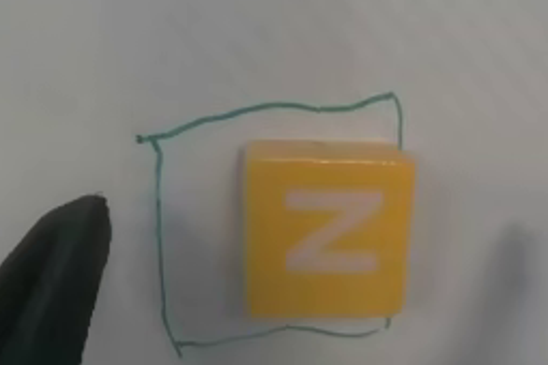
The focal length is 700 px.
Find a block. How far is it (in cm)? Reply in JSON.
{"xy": [325, 187], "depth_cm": 12.4}
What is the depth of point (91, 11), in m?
0.12
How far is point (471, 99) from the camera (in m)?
0.13
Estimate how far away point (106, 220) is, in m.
0.13
